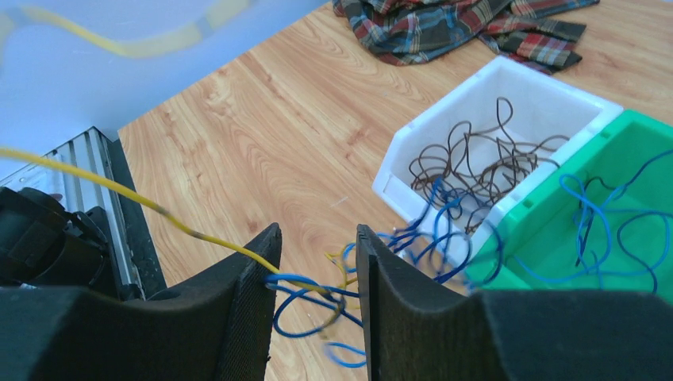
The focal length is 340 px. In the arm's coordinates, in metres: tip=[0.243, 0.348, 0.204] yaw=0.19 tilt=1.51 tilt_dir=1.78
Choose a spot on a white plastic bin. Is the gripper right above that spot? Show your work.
White plastic bin: at (557, 110)
Where the gripper would land: (375, 337)
Gap right in the image: about 0.190 m
Gap up in the image: about 0.173 m
Image right, in the arm's axes = (cos(yaw), sin(yaw)) = (cos(0.19), sin(0.19)) = (0.982, 0.189)
Image up, in the arm's axes = (-sin(yaw), cos(yaw)) = (-0.189, 0.982)
Move = gap right * image right + gap up * image up = 0.190 * (0.982, 0.189) + 0.173 * (-0.189, 0.982) = (0.154, 0.206) m
Target = tip + move = (0.243, 0.348) + (0.154, 0.206) = (0.397, 0.554) m
Distance to move = sqrt(0.154^2 + 0.206^2) = 0.257 m
Lined up (within 0.02 m)? 0.257 >= 0.02, so no
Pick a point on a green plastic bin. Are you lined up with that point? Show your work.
Green plastic bin: at (524, 229)
Where the gripper would land: (375, 337)
Gap right in the image: about 0.129 m
Gap up in the image: about 0.061 m
Image right, in the arm's axes = (cos(yaw), sin(yaw)) = (cos(0.19), sin(0.19)) = (0.982, 0.189)
Image up, in the arm's axes = (-sin(yaw), cos(yaw)) = (-0.189, 0.982)
Move = gap right * image right + gap up * image up = 0.129 * (0.982, 0.189) + 0.061 * (-0.189, 0.982) = (0.115, 0.084) m
Target = tip + move = (0.243, 0.348) + (0.115, 0.084) = (0.358, 0.432) m
Distance to move = sqrt(0.115^2 + 0.084^2) = 0.142 m
Lined up (within 0.02 m)? 0.142 >= 0.02, so no
